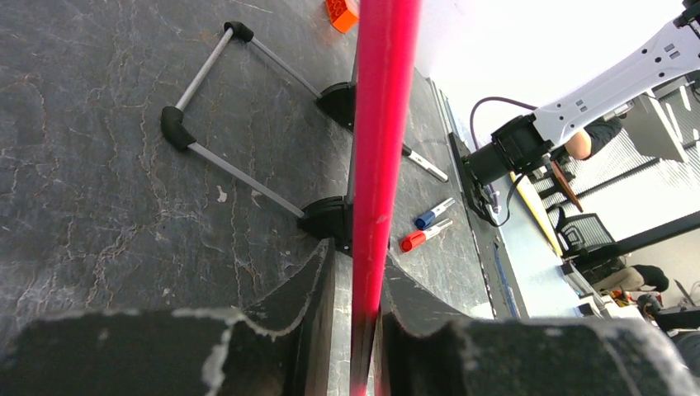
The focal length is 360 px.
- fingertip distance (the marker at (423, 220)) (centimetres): 24
